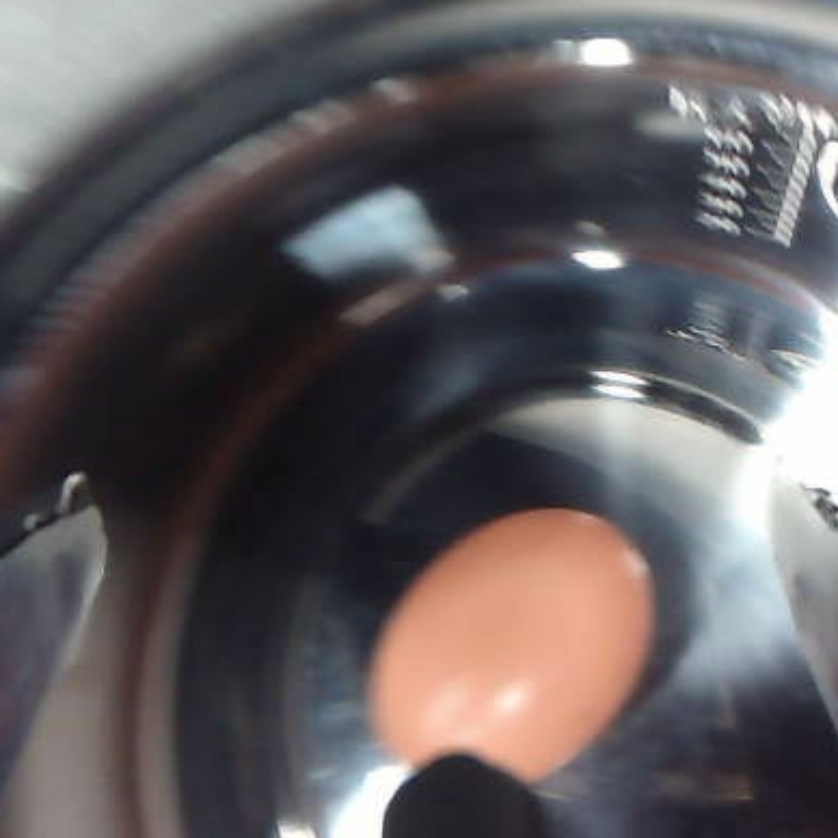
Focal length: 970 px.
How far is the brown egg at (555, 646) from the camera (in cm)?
18.1
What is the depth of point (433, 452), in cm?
23.6
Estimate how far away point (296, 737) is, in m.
0.217
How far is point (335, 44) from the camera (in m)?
0.176
